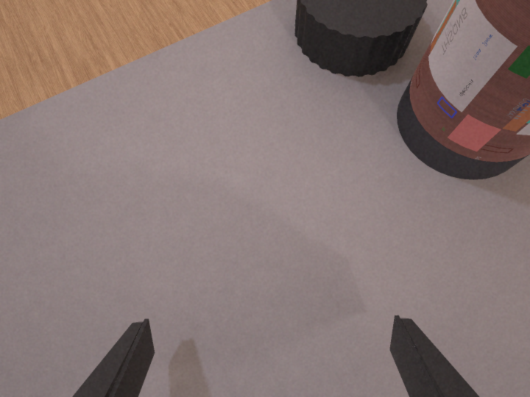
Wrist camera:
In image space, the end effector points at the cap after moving up.
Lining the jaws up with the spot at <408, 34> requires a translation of 5.5 cm right and 8.2 cm up.
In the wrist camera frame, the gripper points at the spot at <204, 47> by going up.
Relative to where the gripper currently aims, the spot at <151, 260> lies 4.2 cm left and 0.7 cm up.
